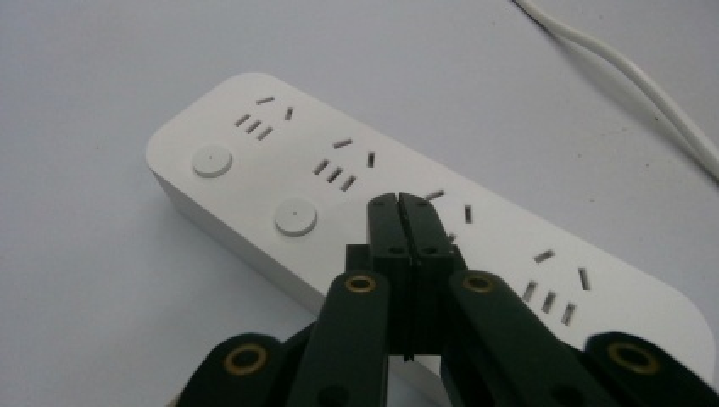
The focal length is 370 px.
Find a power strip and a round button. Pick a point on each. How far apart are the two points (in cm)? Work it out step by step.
Power strip: pixel (270, 167), depth ≈ 14.0 cm
Round button: pixel (212, 156), depth ≈ 14.0 cm
Difference across the image ≈ 2.2 cm
Depth difference = 14.0 - 14.0 = 0.0 cm
Straight-line distance = √(difference across the image² + depth difference²) = √(2.2² + 0.0²) = 2.2 cm
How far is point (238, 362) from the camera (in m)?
0.057
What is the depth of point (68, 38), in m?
0.229
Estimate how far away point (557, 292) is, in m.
0.116
